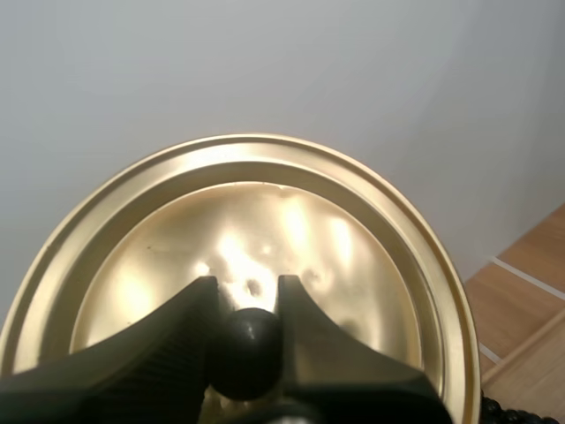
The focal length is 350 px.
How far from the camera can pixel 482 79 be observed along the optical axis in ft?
1.594

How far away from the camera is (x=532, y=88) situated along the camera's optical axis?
1.782 ft

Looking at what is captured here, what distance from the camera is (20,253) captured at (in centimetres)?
30.8

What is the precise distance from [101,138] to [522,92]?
1.947ft

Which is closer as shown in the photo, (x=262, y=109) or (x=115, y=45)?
(x=115, y=45)

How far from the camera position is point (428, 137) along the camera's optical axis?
0.481 meters

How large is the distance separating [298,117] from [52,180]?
0.244 meters

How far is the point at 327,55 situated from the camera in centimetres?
36.5

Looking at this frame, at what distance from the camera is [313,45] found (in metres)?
0.355

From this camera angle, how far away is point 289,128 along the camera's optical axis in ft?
1.240

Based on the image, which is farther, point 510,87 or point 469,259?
point 469,259

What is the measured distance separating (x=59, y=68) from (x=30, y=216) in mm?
131

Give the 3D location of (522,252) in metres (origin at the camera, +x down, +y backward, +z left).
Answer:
(0.080, -0.661, -0.454)

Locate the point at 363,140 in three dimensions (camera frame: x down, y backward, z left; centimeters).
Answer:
(-8.8, -43.2, -9.4)

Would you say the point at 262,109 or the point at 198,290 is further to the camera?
the point at 262,109

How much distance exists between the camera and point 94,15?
10.46 inches

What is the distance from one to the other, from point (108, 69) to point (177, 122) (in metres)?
0.069

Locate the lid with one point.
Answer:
(237, 238)
